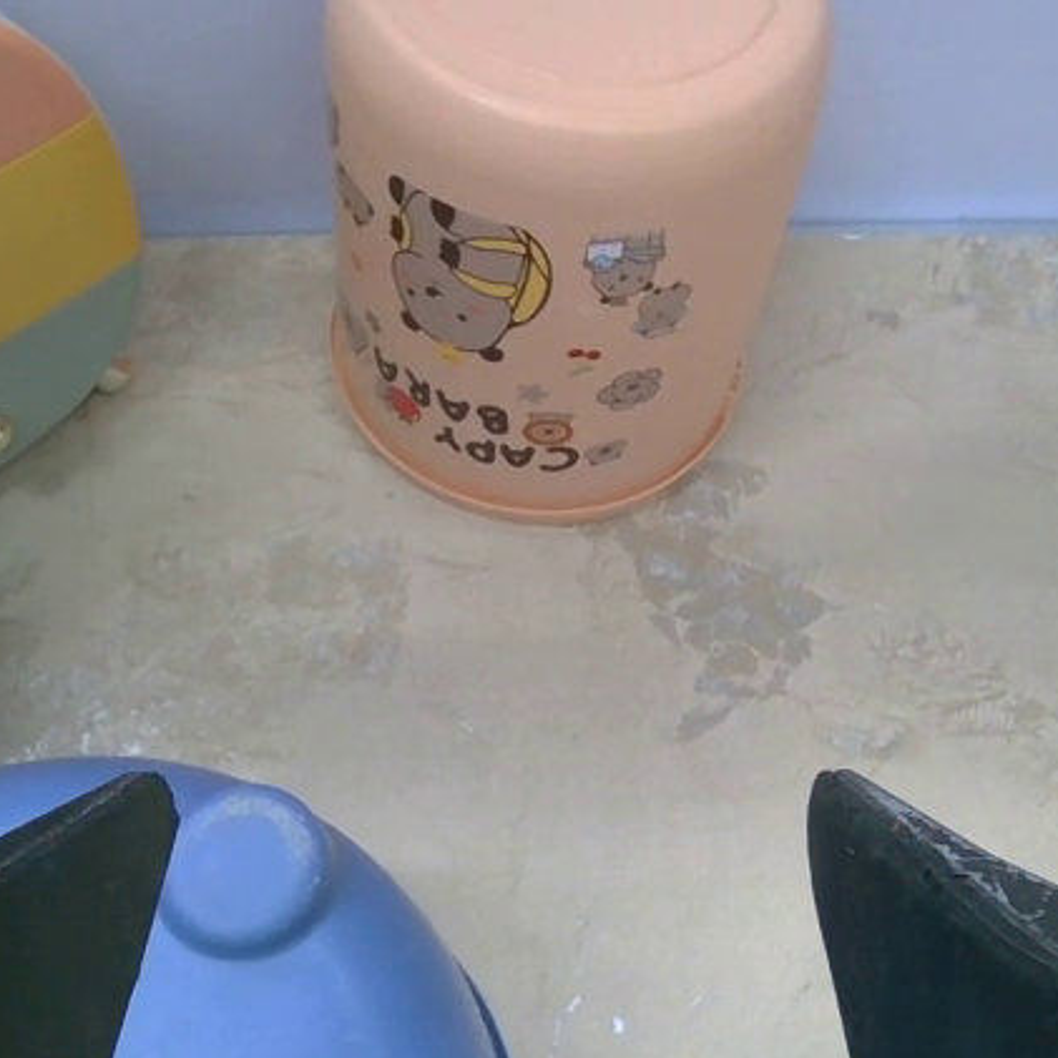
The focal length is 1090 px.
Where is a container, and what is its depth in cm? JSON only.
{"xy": [574, 136], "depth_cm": 38.7}
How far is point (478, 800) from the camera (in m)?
0.525
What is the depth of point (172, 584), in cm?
55.7
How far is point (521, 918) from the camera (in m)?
0.503
